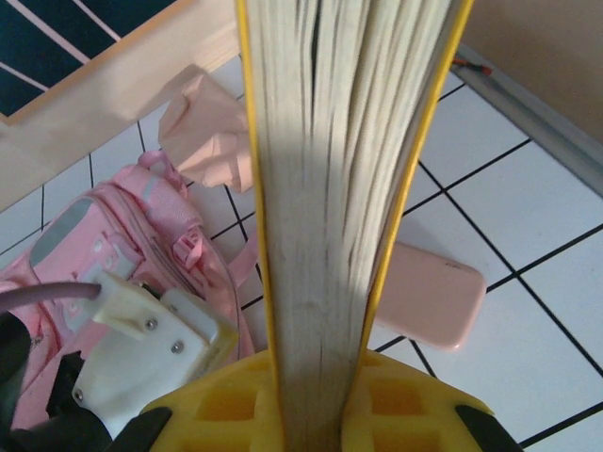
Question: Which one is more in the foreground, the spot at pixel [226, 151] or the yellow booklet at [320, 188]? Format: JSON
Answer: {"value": "yellow booklet at [320, 188]"}

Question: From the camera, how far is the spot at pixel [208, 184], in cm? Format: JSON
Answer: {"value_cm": 43.8}

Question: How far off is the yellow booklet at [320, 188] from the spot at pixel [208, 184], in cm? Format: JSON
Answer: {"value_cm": 40.0}

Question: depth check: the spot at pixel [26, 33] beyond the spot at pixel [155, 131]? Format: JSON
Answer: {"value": false}

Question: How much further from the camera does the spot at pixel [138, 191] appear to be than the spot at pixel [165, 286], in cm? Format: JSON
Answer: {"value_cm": 7.9}

